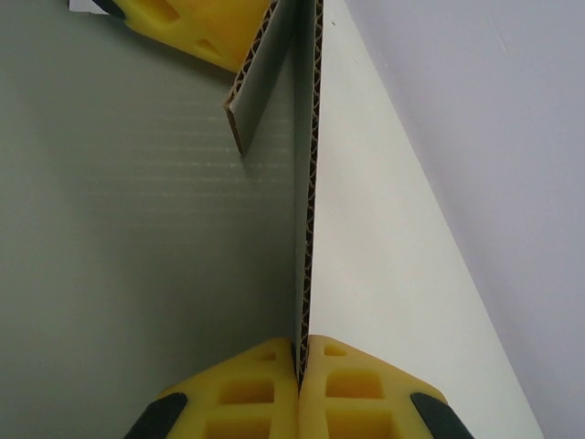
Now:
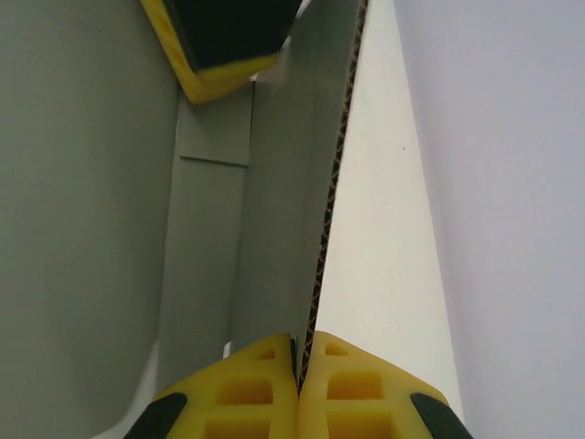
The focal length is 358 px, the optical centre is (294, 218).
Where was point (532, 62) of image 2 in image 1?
out of view
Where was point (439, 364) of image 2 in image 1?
[447, 259]
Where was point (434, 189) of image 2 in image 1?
[389, 66]
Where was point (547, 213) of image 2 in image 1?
[527, 43]
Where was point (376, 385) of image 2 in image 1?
on the gripper
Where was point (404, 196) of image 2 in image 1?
[354, 78]
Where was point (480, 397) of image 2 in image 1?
[499, 279]
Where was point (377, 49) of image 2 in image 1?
out of view
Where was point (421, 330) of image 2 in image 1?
[417, 227]
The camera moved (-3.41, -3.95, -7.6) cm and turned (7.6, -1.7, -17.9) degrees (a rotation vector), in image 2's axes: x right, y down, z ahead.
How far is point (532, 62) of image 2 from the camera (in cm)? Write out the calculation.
Match in image 1: out of view, so can't triangulate
Depth by eye ≈ 43.1 cm
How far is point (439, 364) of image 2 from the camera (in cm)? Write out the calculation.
Match in image 1: (447, 259)
Lens distortion: small
Without the rotation = (447, 259) rotated by (-7.6, 1.7, 17.9) degrees = (436, 358)
Parallax in y = 358 − 364 = -6 px, too small to triangulate
Depth by eye ≈ 47.6 cm
